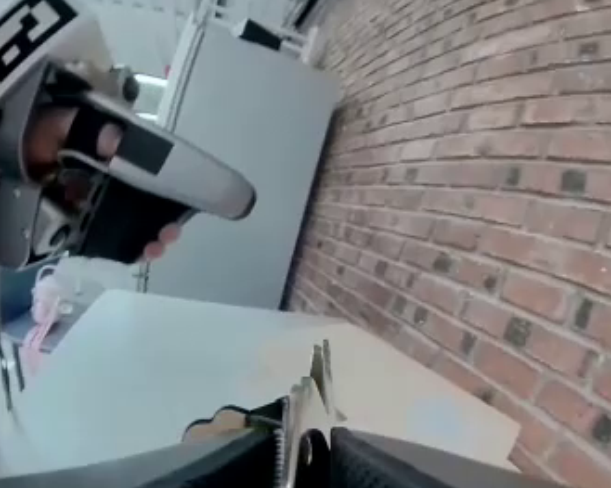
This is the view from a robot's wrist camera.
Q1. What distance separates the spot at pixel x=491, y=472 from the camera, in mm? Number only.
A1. 55

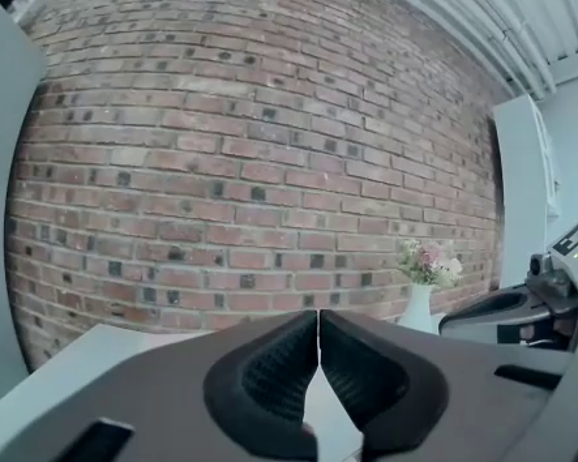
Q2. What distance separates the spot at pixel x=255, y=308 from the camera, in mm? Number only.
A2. 548

